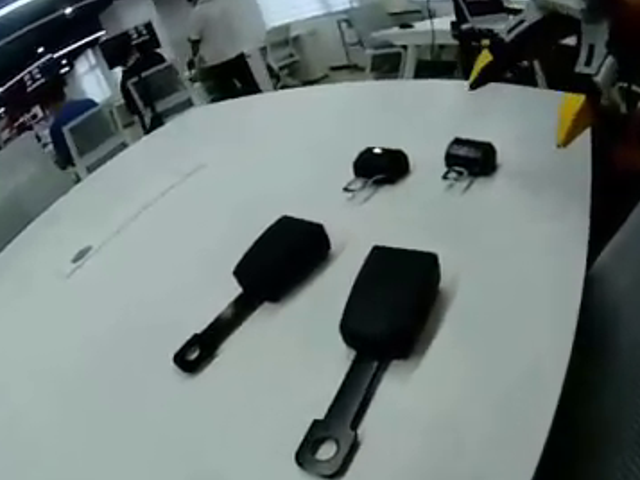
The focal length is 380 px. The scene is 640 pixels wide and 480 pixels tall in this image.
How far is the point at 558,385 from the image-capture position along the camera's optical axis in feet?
0.56

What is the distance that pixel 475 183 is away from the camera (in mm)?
347

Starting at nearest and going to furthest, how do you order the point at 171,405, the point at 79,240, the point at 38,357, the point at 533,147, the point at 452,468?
the point at 452,468
the point at 171,405
the point at 38,357
the point at 533,147
the point at 79,240

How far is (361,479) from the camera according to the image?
0.522 ft

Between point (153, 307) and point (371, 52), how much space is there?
236.4cm

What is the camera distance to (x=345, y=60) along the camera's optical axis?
4168mm

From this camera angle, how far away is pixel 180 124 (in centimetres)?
89.9

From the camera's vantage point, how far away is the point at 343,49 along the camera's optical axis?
4.10m

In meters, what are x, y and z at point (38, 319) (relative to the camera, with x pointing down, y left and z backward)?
(0.079, 0.341, -0.360)

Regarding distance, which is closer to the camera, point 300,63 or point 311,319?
point 311,319

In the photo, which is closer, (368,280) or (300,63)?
(368,280)

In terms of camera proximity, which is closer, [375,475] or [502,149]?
[375,475]

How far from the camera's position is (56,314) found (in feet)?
1.17

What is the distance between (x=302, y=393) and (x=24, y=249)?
69.9 cm

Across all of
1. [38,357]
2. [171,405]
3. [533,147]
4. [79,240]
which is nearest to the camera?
[171,405]

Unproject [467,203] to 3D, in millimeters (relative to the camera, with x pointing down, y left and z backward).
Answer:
(-37, -132, -325)

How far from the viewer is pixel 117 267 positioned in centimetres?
39.2

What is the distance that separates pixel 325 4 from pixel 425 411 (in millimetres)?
4805

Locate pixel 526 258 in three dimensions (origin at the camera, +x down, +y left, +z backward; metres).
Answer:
(0.008, -0.153, -0.253)

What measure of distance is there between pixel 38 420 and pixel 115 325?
0.385 ft

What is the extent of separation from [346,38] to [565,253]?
4.43 meters

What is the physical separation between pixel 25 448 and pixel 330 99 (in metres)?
0.70

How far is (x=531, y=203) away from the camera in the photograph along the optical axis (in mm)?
306
